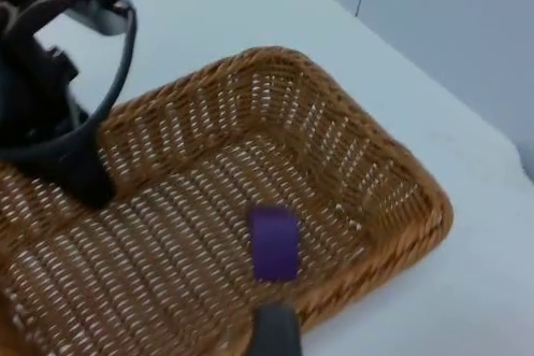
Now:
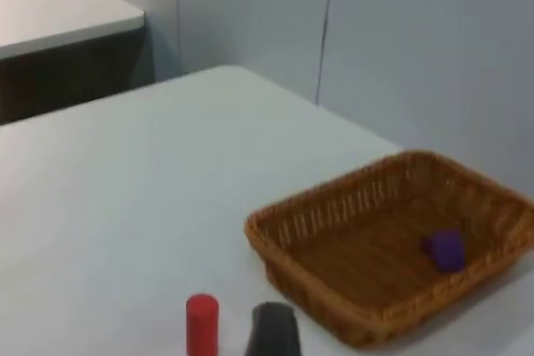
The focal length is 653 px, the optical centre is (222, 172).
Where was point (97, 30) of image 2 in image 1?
out of view
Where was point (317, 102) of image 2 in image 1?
[356, 14]
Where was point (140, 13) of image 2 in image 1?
out of view
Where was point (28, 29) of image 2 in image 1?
out of view
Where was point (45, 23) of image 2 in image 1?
out of view
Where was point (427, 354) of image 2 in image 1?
out of view
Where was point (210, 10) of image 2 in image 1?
out of view
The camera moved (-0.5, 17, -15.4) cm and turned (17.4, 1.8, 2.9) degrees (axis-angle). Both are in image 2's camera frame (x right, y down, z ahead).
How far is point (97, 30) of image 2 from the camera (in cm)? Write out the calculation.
Same point in image 1: out of view, so can't triangulate
Estimated depth ≈ 136.9 cm
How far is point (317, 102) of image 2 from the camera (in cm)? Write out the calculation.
Same point in image 1: (356, 14)
Lens distortion: small
With the camera's turn undone = (356, 14) rotated by (-17.4, -1.8, -2.9) degrees = (328, 210)
Shift in y = 210 − 102 = 108 px
Pixels from centre = 210 − 172 = 38 px
Depth = (focal length × move down − pixels from centre × move ahead) / shift = (653 × 17 − 38 × (-15.4)) / 108 = (11101 − (-585.2)) / 108 = 11686.2 / 108 = 108.2 cm
